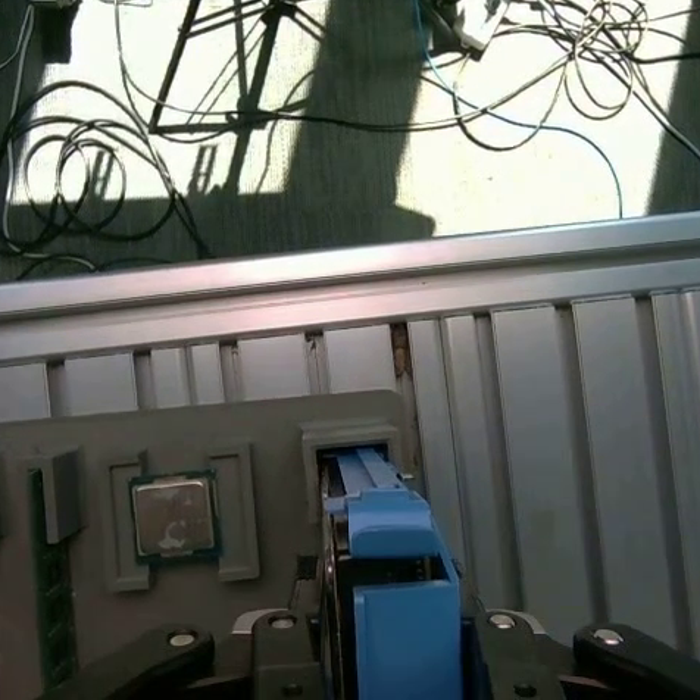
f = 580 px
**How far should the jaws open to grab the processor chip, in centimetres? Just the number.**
3

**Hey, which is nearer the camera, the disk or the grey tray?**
disk

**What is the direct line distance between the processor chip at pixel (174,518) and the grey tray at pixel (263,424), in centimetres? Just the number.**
5

